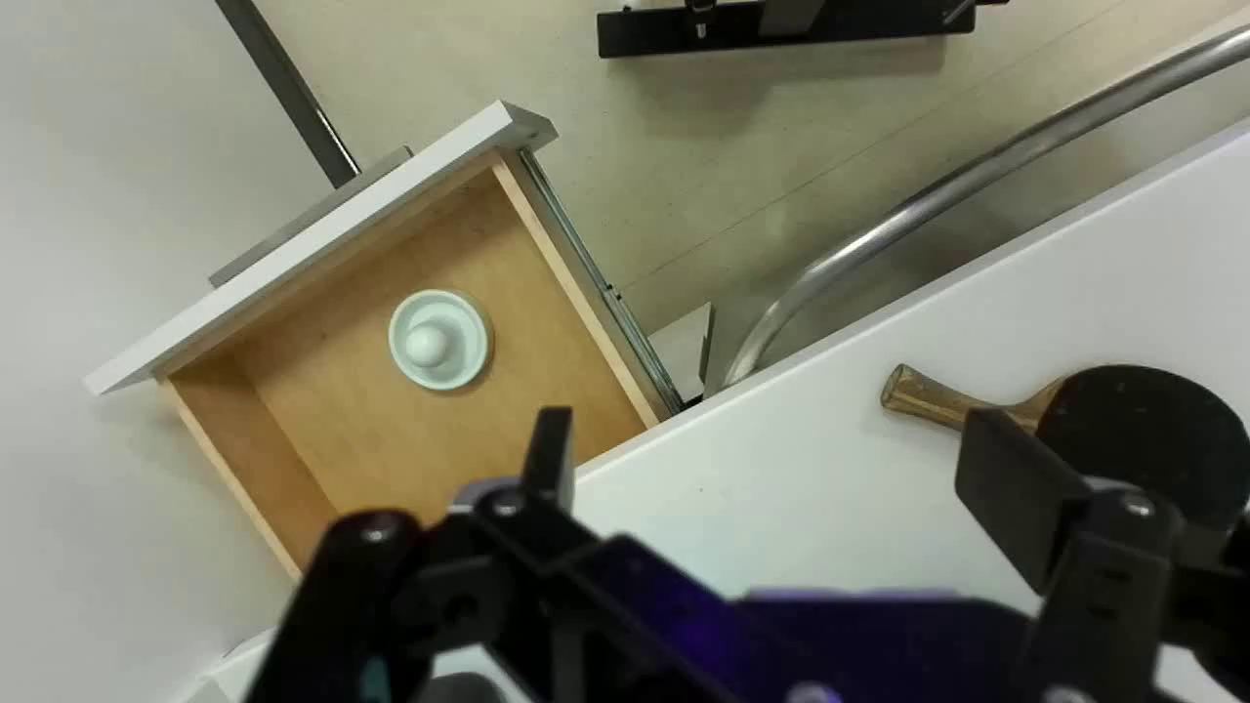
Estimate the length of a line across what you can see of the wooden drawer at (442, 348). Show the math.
Actual size ≈ 40.4 cm
Endpoints: (230, 486), (587, 255)
Size in pixels = √((587 − 230)² + (486 − 255)²) = 425 px
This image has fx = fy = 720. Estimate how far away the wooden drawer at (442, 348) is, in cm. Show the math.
Distance = focal length × actual size ÷ size in pixels = 720 × 40.4 ÷ 425 = 68.4 cm
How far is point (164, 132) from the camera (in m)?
1.022
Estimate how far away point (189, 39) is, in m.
1.230
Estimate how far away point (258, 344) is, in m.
0.735
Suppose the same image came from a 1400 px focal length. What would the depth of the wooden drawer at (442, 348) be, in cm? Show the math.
Distance = focal length × actual size ÷ size in pixels = 1400 × 40.4 ÷ 425 = 133.1 cm
